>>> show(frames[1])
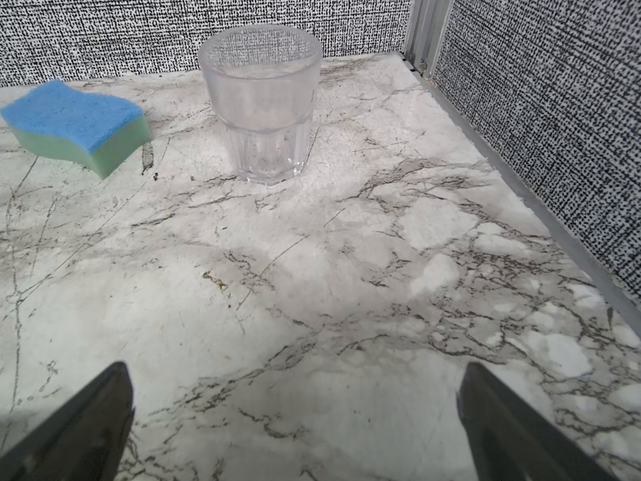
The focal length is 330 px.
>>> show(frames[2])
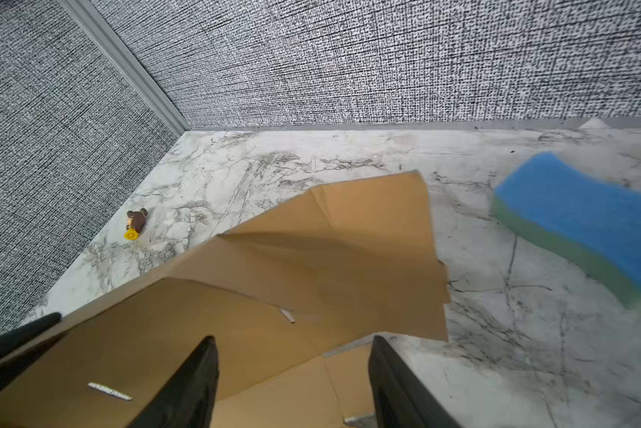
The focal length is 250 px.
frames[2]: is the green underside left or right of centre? Right.
